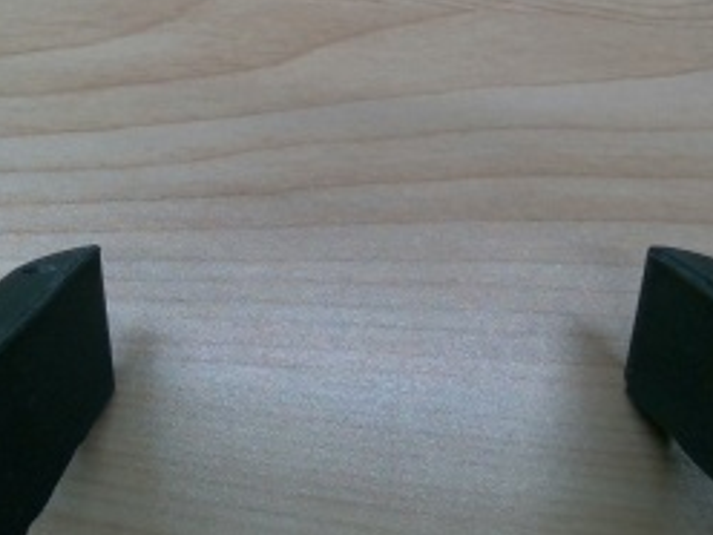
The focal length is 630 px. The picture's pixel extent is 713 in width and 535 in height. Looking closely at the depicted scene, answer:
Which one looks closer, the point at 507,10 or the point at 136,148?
the point at 136,148

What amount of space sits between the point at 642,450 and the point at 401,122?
2.85 inches

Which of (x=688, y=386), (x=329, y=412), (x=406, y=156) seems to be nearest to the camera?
(x=688, y=386)

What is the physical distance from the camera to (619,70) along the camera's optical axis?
135 mm

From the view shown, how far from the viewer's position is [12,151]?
0.12 metres

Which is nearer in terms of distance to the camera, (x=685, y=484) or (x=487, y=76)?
(x=685, y=484)

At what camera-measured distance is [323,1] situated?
139 millimetres

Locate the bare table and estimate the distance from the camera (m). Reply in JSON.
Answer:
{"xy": [314, 70], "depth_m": 0.131}

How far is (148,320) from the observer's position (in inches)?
4.15

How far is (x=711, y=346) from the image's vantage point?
0.08 meters

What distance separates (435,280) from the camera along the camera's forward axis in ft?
0.37

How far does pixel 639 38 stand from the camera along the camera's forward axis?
0.14 metres

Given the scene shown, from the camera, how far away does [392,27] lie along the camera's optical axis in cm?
13.7

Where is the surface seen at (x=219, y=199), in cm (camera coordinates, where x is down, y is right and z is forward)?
(-1.3, -2.6, 11.6)

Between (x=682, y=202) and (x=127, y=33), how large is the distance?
119mm

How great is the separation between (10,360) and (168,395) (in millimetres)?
40

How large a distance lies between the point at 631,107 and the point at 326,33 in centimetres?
6.6

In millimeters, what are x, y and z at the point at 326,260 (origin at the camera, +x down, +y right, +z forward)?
(-1, -6, 112)
